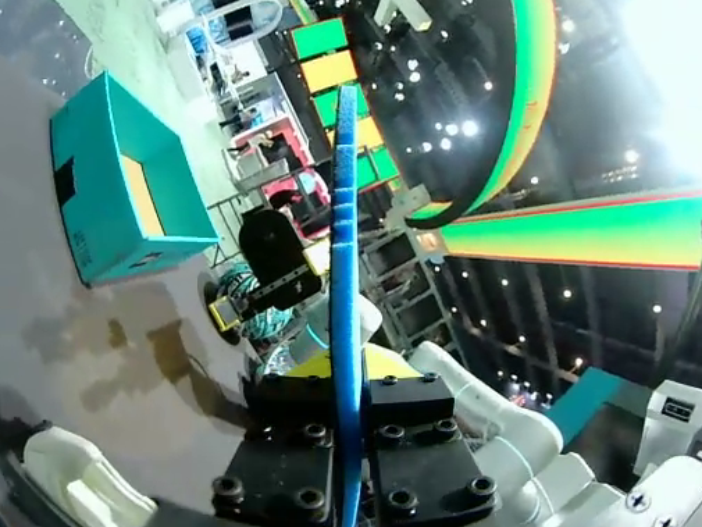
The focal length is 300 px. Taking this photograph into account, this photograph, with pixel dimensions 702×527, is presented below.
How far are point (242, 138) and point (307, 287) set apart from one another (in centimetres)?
694.2

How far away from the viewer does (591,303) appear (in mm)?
4062

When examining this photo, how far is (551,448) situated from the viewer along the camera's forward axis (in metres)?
0.334

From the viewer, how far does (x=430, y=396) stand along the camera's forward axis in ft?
0.241

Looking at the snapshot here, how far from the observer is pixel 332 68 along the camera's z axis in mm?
5890

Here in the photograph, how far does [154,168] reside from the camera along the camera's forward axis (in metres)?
0.609

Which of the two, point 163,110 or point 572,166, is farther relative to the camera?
point 572,166

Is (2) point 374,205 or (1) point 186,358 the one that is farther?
(2) point 374,205

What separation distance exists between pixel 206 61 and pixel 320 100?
2.853 meters

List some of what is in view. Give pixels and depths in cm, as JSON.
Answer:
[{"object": "insole", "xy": [344, 257], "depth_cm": 8.5}]

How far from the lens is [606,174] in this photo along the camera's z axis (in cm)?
290.9

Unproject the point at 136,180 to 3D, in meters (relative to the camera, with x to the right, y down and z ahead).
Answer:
(-0.523, -0.188, 0.555)

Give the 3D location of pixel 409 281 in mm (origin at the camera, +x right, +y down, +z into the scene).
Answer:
(495, 157, 2474)

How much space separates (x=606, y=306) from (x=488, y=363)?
3862 mm

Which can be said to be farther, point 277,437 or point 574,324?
point 574,324

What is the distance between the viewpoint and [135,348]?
1.179 feet

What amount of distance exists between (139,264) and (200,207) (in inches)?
10.88

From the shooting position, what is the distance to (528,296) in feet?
18.441
